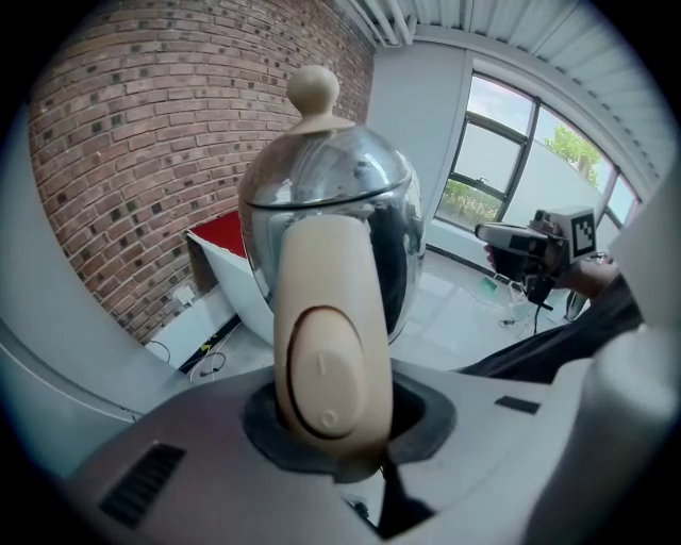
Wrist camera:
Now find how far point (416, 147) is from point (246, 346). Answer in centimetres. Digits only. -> 257.0
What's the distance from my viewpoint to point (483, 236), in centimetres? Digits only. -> 18.8
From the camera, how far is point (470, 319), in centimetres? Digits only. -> 136.2
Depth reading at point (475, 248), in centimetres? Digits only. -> 179.6
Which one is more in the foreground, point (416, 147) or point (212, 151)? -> point (212, 151)
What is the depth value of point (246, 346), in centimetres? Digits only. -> 95.2
